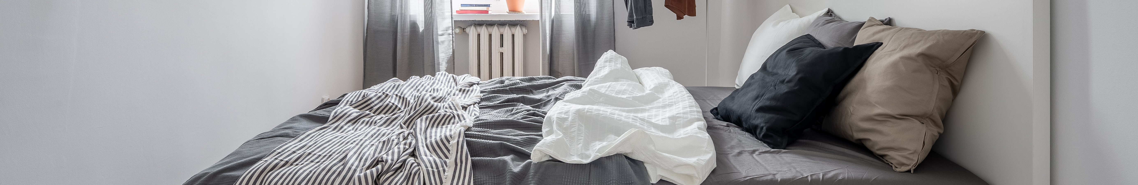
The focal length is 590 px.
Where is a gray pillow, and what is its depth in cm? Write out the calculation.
Position in the image: (837, 30)
Edge pixels: (806, 32), (891, 24)
Size in pixels = √((891 − 806)² + (32 − 24)²) = 85 px
True size ≈ 29.1 cm
Distance from the camera = focal length × true size ÷ size in pixels = 590 × 29.1 ÷ 85 = 202.0 cm
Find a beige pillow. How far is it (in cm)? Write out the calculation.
Position in the image: (901, 91)
Edge pixels: (865, 145), (945, 30)
Size in pixels = √((945 − 865)² + (145 − 30)²) = 140 px
True size ≈ 33.9 cm
Distance from the camera = focal length × true size ÷ size in pixels = 590 × 33.9 ÷ 140 = 142.9 cm
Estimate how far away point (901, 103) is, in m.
1.402
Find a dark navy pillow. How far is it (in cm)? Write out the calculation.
Position in the image: (792, 90)
Edge pixels: (735, 124), (880, 42)
Size in pixels = √((880 − 735)² + (124 − 42)²) = 167 px
True size ≈ 44.6 cm
Distance from the camera = focal length × true size ÷ size in pixels = 590 × 44.6 ÷ 167 = 157.6 cm
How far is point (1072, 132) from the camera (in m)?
1.250
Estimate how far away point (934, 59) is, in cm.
140.7
